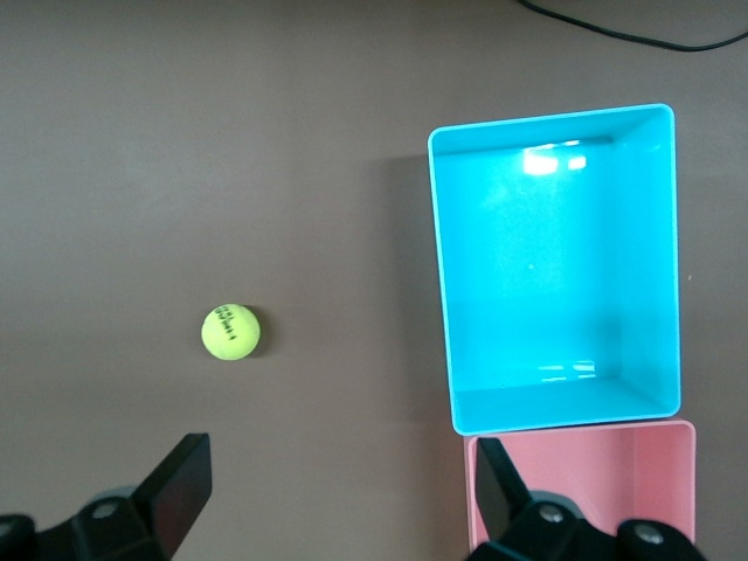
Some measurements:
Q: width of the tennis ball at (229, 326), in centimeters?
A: roughly 7 cm
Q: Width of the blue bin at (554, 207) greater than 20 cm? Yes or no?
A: yes
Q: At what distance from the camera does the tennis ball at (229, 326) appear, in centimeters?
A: roughly 51 cm
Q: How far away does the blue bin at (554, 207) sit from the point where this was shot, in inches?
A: roughly 22 in
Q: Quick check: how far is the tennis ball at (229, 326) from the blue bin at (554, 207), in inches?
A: roughly 16 in
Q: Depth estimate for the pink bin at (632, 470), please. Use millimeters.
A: roughly 579 mm
